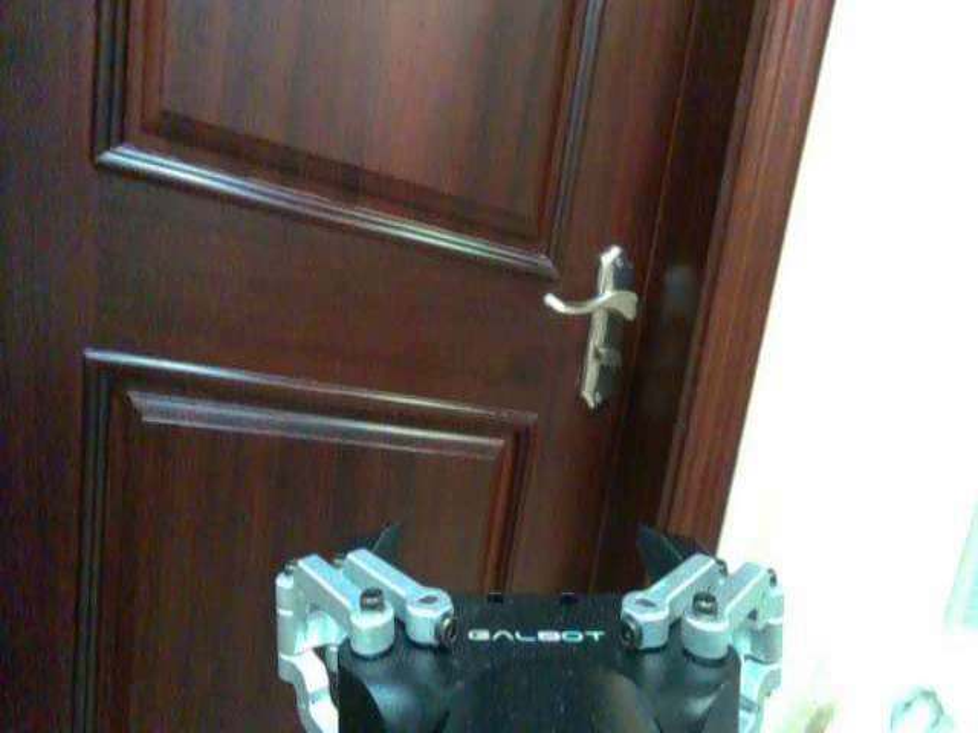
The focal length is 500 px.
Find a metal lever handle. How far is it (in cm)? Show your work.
Pixel: (622, 301)
Opposite edges: (549, 305), (636, 305)
Size in pixels = 636 − 549 = 87 px
Real size ≈ 10.0 cm
Depth = focal length × real size ÷ size in pixels = 500 × 10.0 ÷ 87 = 57.5 cm
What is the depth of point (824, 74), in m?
0.540
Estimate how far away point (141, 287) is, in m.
0.452
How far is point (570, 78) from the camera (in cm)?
55.1
